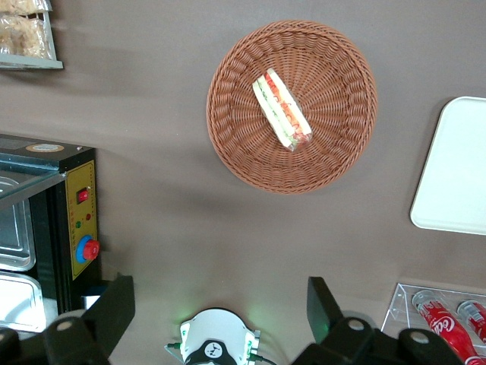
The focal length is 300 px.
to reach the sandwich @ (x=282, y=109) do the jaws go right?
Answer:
Yes
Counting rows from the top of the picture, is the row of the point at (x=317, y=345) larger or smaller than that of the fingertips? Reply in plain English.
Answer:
The row number is larger for the point at (x=317, y=345).
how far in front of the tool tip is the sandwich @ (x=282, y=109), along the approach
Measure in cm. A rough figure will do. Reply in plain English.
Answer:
Looking down the gripper's axis, the fingertips are behind the sandwich @ (x=282, y=109) by 33 cm.
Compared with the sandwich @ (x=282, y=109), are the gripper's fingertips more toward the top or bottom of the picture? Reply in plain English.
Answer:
The gripper's fingertips are nearer the bottom of the picture than the sandwich @ (x=282, y=109).
